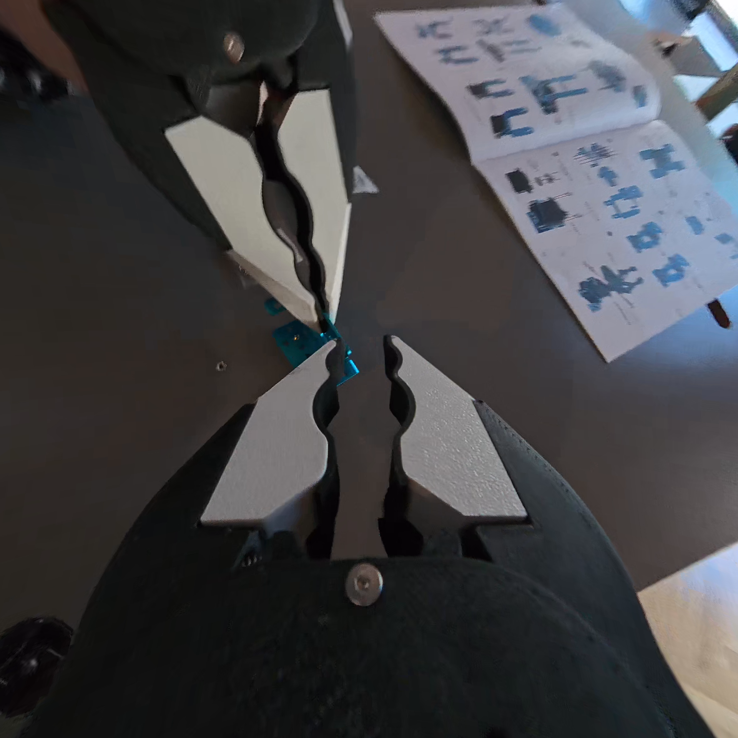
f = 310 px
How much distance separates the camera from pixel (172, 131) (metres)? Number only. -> 0.104
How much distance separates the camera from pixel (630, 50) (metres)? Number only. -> 0.405
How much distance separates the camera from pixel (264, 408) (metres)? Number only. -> 0.093
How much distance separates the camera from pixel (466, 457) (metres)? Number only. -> 0.077
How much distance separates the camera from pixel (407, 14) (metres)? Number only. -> 0.332
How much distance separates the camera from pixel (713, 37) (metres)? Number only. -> 2.291
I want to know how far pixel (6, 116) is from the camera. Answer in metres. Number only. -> 0.208
